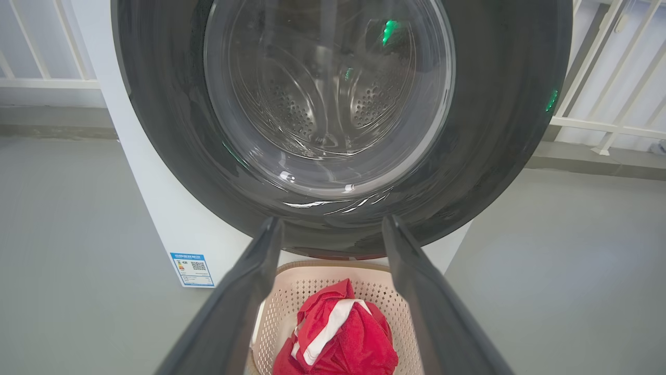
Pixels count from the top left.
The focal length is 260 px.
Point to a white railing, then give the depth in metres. (x=599, y=125), 1.226m
